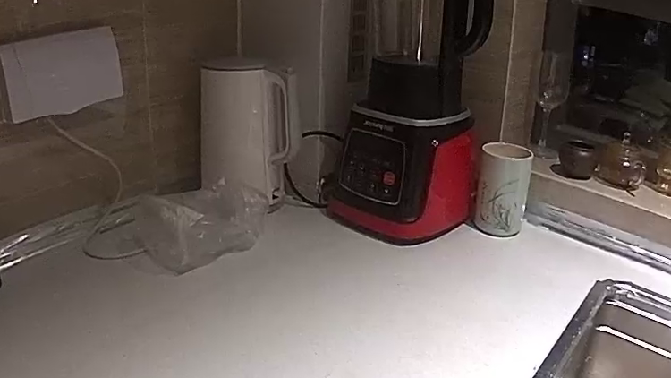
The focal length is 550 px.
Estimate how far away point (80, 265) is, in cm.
77.4
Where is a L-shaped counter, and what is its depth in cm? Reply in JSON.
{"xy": [237, 352], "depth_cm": 61.2}
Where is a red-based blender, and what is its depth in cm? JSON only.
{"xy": [411, 128], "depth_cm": 79.4}
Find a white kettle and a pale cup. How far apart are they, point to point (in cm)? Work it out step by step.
White kettle: at (242, 133), depth ≈ 86.9 cm
Pale cup: at (505, 191), depth ≈ 84.6 cm
Gap across the image ≈ 43.4 cm
Depth gap = 86.9 - 84.6 = 2.3 cm
Distance = sqrt(gap across the image^2 + depth gap^2) = sqrt(43.4^2 + 2.3^2) = 43.5 cm
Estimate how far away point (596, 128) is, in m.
0.968
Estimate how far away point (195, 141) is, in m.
0.985
